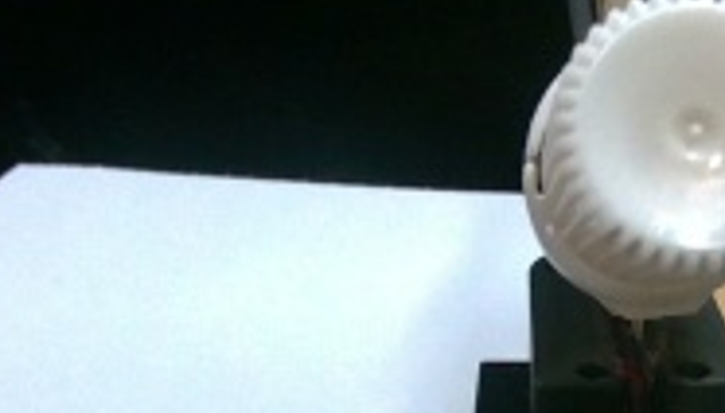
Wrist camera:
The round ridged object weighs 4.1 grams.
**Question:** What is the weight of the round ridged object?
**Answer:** The round ridged object weighs 4.1 grams.

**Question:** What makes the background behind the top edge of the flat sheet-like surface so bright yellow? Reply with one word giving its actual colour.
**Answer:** Black

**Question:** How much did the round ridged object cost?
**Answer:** I can't tell from a photo how much the round ridged object cost.

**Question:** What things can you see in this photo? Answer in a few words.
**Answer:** White ridged cap, white sheet-like surface, black bracket-like part, dark background

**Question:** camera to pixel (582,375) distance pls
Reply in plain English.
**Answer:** I'd estimate 0.08m.

